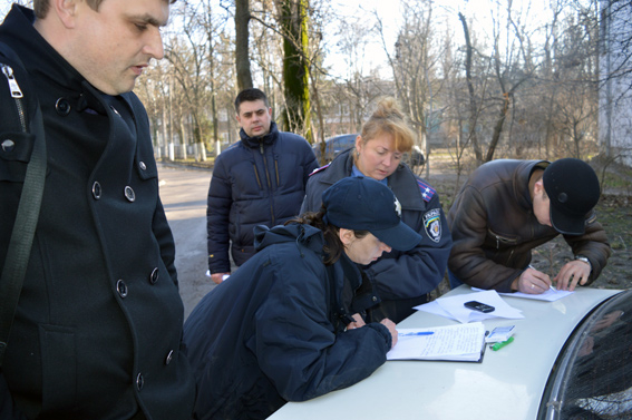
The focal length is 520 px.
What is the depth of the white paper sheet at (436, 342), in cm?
207.4
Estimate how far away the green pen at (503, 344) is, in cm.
206.8
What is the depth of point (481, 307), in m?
2.578
